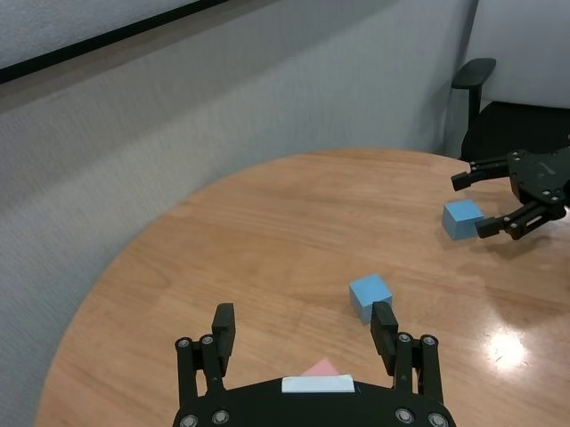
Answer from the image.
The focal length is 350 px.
The additional distance from the camera to the dark office chair at <485, 99>, beyond the spot at pixel <93, 393>, is 89.7 centimetres.
The range from the camera to the spot at pixel <85, 370> is 35.0 centimetres.
The spot at pixel <469, 361> lies at a distance from the dark office chair at <485, 99> of about 122.1 centimetres.
